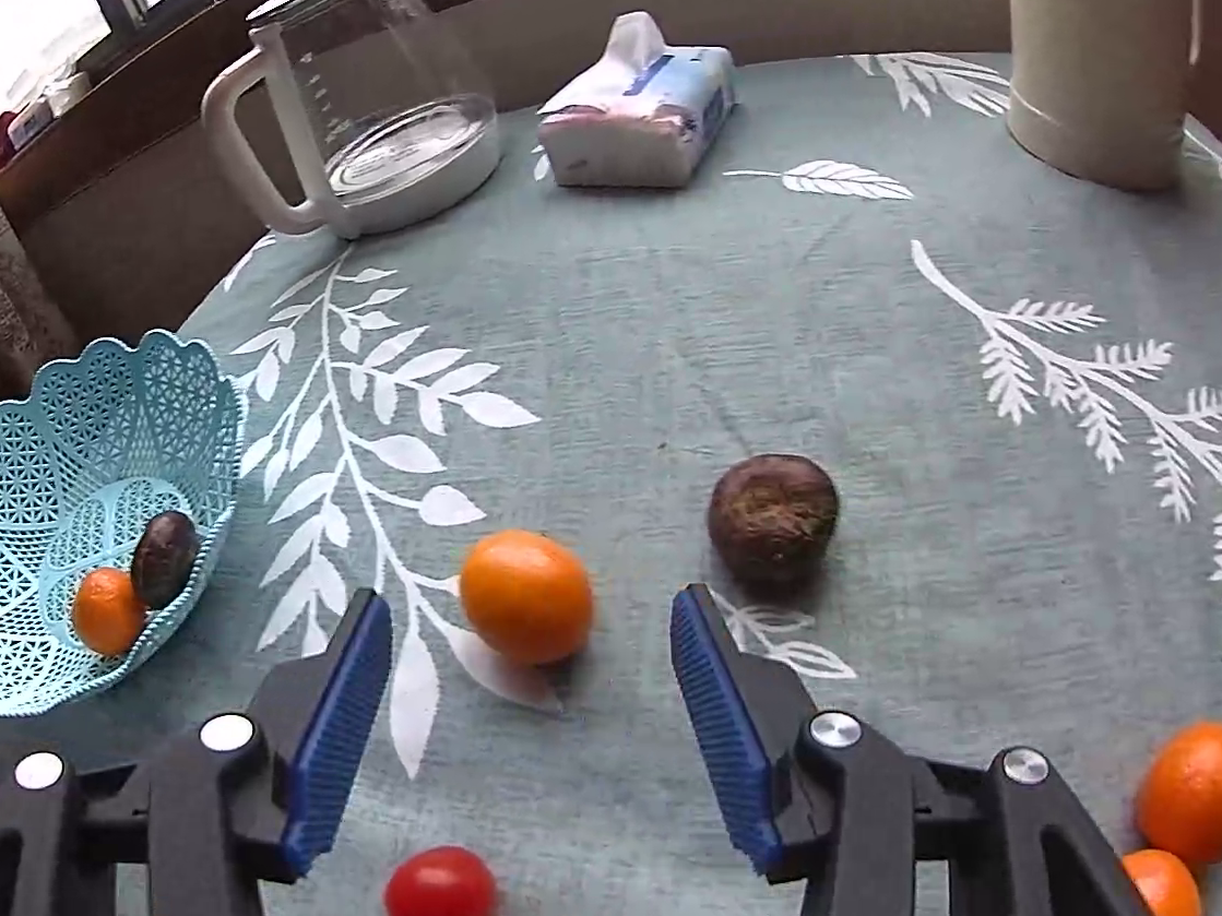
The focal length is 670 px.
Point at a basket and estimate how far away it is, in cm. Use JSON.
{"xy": [121, 435], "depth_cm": 33.4}
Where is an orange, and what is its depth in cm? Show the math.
Position in the image: (522, 583)
Opposite edges: (525, 531), (525, 664)
Apparent size = 664 - 531 = 133 px
Real size: about 4.0 cm
Distance from the camera = focal length * real size / apparent size = 670 * 4.0 / 133 = 20.2 cm
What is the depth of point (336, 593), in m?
0.245
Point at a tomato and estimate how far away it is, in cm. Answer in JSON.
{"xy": [442, 893], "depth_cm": 13.5}
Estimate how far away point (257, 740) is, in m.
0.074
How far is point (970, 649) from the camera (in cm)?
15.3
